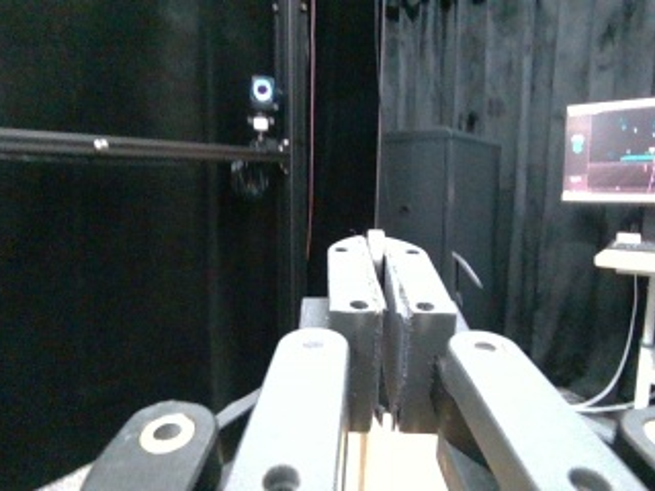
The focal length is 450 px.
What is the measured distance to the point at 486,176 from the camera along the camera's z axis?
1851 millimetres

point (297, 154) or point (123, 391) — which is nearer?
point (123, 391)

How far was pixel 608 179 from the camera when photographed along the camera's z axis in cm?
155.2

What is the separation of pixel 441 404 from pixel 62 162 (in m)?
1.226

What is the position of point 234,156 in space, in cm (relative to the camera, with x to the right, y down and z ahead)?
(-27.8, -26.7, 134.0)

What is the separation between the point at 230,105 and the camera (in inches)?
56.76

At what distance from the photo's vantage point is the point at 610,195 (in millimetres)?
1553

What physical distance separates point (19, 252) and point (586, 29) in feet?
6.889

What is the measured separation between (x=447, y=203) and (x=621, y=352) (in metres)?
0.982

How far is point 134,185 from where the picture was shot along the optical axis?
124.4 centimetres

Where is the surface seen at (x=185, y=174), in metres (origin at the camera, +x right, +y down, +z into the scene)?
(-0.435, -0.217, 1.369)

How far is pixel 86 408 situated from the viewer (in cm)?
120.1

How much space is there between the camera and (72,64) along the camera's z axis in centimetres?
106.3

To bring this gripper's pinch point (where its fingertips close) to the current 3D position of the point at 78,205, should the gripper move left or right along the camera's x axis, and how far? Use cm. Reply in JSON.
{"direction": "left", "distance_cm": 63.9}

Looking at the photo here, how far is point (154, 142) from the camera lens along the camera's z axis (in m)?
1.141

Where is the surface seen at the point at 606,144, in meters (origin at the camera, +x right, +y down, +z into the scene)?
(0.991, -0.359, 1.550)

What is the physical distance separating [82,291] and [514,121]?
71.22 inches

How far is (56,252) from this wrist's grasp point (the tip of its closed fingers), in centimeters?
120.1

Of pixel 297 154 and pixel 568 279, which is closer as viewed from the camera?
pixel 297 154

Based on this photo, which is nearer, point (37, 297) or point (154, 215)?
point (37, 297)

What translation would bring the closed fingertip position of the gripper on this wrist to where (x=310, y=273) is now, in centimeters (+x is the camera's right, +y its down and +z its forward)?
(-7.4, 9.6, 154.1)

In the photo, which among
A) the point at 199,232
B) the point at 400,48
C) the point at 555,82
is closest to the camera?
the point at 199,232

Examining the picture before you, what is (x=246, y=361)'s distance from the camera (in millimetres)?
1633

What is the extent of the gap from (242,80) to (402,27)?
1.194 metres

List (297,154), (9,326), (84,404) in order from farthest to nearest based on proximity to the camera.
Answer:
(297,154)
(84,404)
(9,326)

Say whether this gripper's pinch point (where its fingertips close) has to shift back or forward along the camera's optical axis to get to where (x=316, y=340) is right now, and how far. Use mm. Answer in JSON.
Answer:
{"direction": "back", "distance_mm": 42}

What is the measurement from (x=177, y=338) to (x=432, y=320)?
1457 mm
